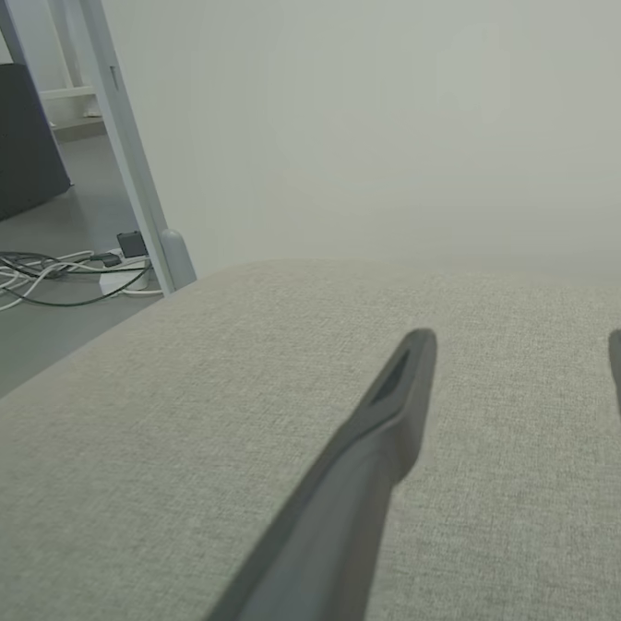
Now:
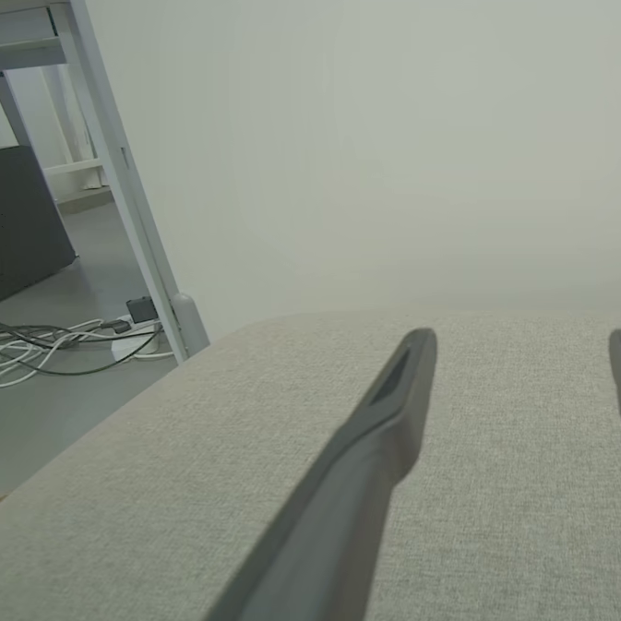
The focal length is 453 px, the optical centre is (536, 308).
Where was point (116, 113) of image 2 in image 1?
[107, 28]
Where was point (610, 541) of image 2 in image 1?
[615, 547]
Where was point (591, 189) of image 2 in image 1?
[612, 151]
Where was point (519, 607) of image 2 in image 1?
[504, 620]
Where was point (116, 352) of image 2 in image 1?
[104, 286]
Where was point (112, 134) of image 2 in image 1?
[101, 51]
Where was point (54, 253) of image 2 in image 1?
[48, 180]
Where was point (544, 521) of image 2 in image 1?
[540, 517]
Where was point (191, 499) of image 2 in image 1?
[140, 456]
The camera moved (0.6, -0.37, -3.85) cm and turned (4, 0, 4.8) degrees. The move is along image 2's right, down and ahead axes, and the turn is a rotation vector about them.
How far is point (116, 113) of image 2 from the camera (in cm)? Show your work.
Match in image 1: (107, 28)
Lens distortion: too large to triangulate
Estimated depth ≈ 73.5 cm
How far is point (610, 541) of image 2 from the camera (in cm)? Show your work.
Match in image 1: (615, 547)
Lens distortion: small
With the camera's turn undone = (615, 547) rotated by (-4, 0, -4.8) degrees = (640, 581)
Parallax in y = 581 - 541 = 40 px
Pixels from centre = 581 - 308 = 273 px
Depth = (focal length * move down - pixels from centre * move ahead) / parallax = (453 * (-0.37) - 273 * (-3.85)) / 40 = (-167.61 - (-1051.05)) / 40 = 883.44 / 40 = 22.1 cm
